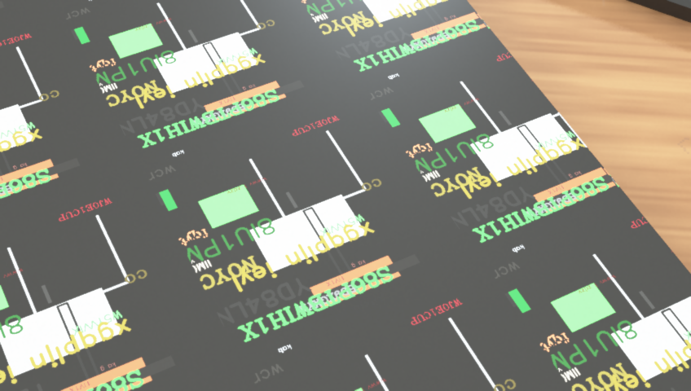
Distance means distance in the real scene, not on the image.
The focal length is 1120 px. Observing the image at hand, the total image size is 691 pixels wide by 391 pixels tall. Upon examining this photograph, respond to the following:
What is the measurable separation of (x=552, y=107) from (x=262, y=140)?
0.255ft

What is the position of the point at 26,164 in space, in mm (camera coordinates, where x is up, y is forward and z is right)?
(8, 280, -80)

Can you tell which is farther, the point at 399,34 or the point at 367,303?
the point at 399,34

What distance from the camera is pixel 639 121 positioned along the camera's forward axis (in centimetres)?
31.5

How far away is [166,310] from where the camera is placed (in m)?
0.256

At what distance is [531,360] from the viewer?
253mm

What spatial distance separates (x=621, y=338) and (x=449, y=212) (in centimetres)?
5.1

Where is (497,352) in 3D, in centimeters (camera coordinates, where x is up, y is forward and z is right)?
(-3.5, 25.3, 3.4)

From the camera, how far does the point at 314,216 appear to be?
27.4 centimetres

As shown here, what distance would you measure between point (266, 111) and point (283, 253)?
45 millimetres

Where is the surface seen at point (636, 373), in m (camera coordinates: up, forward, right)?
(-0.040, 0.252, 0.065)

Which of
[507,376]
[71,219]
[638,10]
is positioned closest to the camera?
[507,376]

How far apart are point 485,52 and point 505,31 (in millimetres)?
28

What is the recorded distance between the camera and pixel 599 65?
32.8 centimetres

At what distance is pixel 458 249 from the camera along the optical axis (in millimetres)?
270

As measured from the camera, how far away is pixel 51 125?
0.944ft

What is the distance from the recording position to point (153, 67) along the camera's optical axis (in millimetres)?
301

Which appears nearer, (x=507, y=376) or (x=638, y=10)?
(x=507, y=376)

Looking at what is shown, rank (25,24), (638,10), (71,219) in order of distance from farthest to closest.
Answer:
(638,10) > (25,24) > (71,219)

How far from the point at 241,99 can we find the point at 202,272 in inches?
2.16

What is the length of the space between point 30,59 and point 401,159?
0.340 feet

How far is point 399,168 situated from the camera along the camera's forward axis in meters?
0.284

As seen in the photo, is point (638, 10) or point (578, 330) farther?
point (638, 10)
